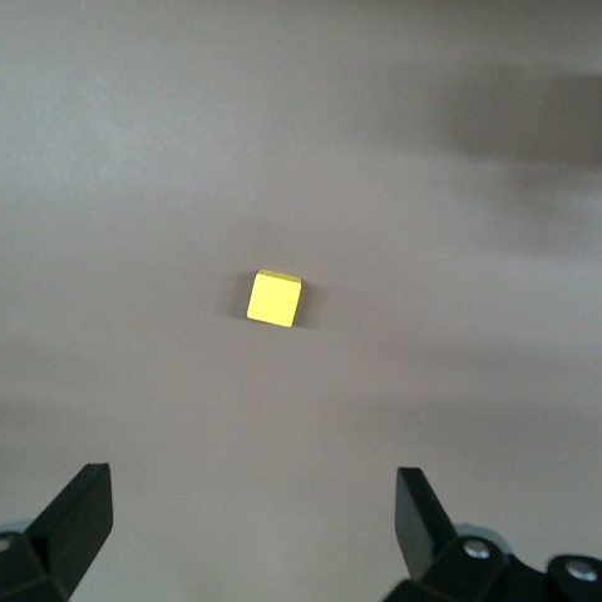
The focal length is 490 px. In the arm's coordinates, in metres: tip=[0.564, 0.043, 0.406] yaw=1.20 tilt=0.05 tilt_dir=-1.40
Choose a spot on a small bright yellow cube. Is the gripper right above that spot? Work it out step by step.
Small bright yellow cube: pixel (275, 295)
Where the gripper would land: (291, 310)
Gap right in the picture ≈ -0.017 m
Gap up in the picture ≈ 0.017 m
Picture right, in the arm's axes = (cos(yaw), sin(yaw)) = (cos(1.20), sin(1.20)) = (0.362, 0.932)
Picture up, in the arm's axes = (-sin(yaw), cos(yaw)) = (-0.932, 0.362)
Move = gap right × picture right + gap up × picture up = -0.017 × (0.362, 0.932) + 0.017 × (-0.932, 0.362) = (-0.022, -0.010) m
Target = tip + move = (0.564, 0.043) + (-0.022, -0.010) = (0.542, 0.033) m
Length of the move = √((-0.022)² + (-0.010)²) = 0.024 m
Lined up (within 0.02 m)? 0.024 ≥ 0.02, so no
